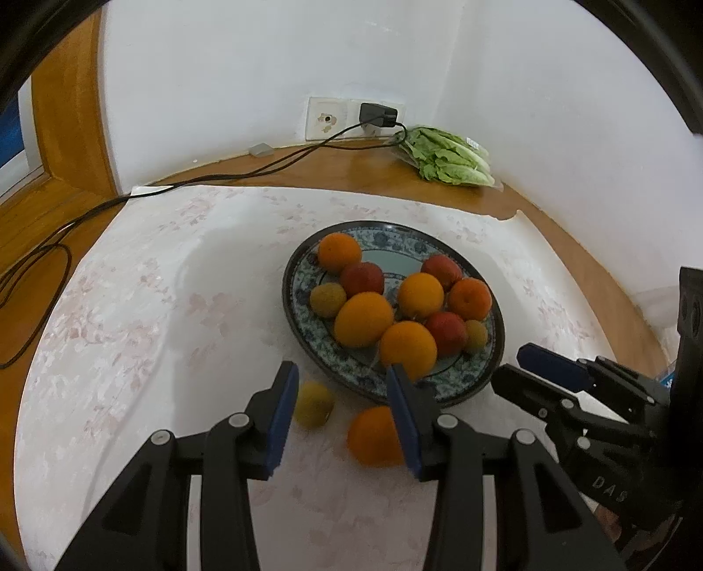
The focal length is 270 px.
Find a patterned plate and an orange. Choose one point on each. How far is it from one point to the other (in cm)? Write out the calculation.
Patterned plate: pixel (399, 248), depth: about 24.7 cm
Orange: pixel (338, 251), depth: about 19.3 cm
Difference across the image: about 5.8 cm
Depth difference = 24.7 - 19.3 = 5.4 cm
Distance = sqrt(difference across the image^2 + depth difference^2) = sqrt(5.8^2 + 5.4^2) = 7.9 cm
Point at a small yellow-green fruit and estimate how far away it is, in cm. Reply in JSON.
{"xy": [316, 401], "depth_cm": 13.2}
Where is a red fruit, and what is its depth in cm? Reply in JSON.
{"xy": [445, 326], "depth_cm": 16.2}
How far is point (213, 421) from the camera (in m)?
0.130
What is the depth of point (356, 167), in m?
0.393
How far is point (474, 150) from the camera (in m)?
0.425
